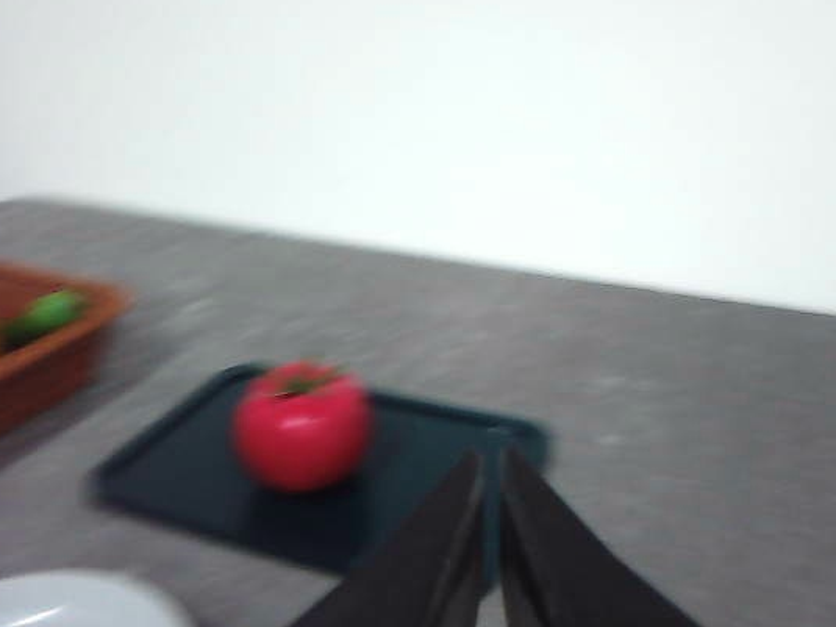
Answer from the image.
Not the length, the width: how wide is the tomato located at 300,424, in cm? 8.1 centimeters
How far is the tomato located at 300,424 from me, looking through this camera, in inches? About 16.1 inches from the camera.
